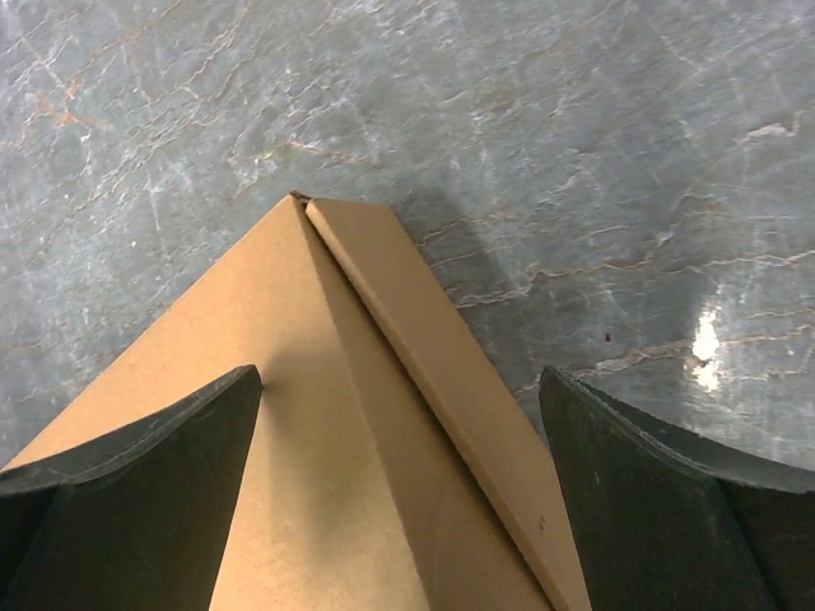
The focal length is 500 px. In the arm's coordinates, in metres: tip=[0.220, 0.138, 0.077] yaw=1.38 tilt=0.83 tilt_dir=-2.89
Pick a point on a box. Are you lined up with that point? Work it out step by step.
Box: at (318, 446)
Spot straight below the gripper: (398, 376)
Error right in the image ≈ -0.015 m
Error up in the image ≈ -0.016 m
Image right, in the arm's axes = (cos(yaw), sin(yaw)) = (cos(1.38), sin(1.38)) = (0.190, 0.982)
Image up, in the arm's axes = (-sin(yaw), cos(yaw)) = (-0.982, 0.190)
Move = error right · image right + error up · image up = -0.015 · (0.190, 0.982) + (-0.016) · (-0.982, 0.190) = (0.013, -0.018) m
Target = tip + move = (0.220, 0.138) + (0.013, -0.018) = (0.233, 0.120) m
Distance to move = √(0.013² + (-0.018)²) = 0.022 m
Lined up (within 0.02 m)? 0.022 ≥ 0.02, so no
